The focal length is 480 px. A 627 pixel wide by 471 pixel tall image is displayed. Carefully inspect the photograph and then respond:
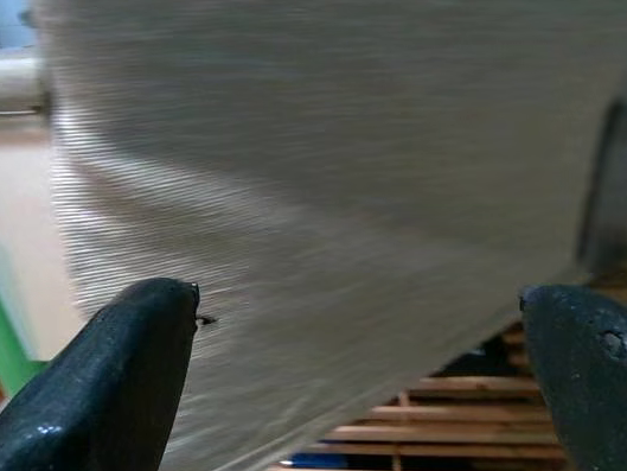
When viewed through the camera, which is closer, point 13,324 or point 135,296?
point 135,296

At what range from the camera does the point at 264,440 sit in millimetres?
238

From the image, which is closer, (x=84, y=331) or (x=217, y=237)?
(x=84, y=331)

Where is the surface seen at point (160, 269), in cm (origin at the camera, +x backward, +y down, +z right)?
(-18.0, 1.3, -5.7)

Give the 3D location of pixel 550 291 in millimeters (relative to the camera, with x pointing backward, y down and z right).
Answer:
(-89, 11, 45)

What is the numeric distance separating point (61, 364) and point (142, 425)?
16mm

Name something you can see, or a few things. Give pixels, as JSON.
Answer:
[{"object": "hanging cloth", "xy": [337, 195]}]

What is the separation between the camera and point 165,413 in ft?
0.271

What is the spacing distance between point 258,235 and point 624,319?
0.134m

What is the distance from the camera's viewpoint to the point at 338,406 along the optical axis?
0.810 ft

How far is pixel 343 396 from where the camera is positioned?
0.808ft

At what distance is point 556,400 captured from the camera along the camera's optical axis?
0.282ft

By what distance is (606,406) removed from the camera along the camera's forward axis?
71 mm

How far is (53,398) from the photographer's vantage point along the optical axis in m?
0.060

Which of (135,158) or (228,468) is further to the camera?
(228,468)

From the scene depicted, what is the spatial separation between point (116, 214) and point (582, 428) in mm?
159

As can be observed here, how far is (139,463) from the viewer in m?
0.071
